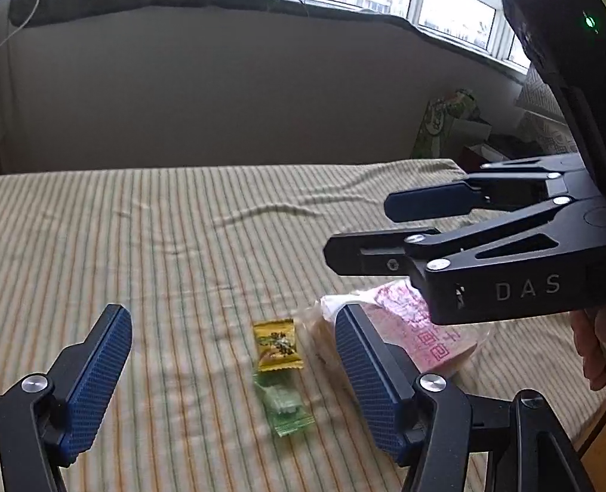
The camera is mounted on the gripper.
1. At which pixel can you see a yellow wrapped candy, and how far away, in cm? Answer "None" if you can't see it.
277,346, 22.4 centimeters
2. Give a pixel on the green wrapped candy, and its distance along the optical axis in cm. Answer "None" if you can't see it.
283,408, 19.8 centimeters
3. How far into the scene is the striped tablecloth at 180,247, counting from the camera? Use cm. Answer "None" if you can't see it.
28.0
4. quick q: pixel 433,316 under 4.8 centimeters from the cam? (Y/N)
N
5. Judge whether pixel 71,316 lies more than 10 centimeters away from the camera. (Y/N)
Y
